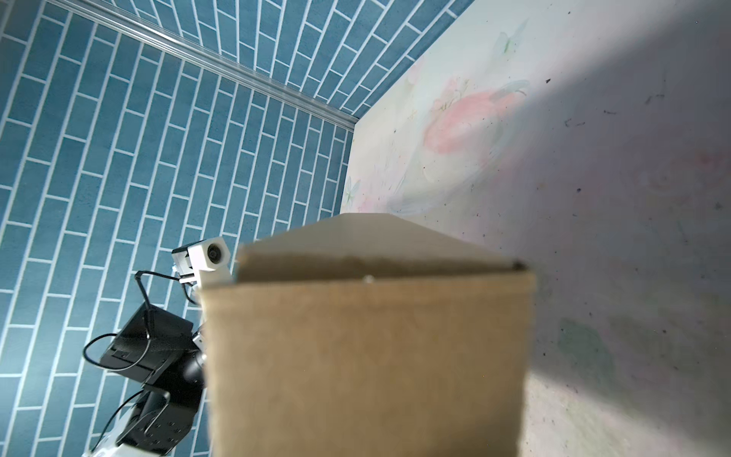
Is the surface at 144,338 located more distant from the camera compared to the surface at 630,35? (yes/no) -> yes
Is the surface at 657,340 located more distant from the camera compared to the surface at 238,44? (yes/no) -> no
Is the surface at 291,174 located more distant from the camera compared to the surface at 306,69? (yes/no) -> yes
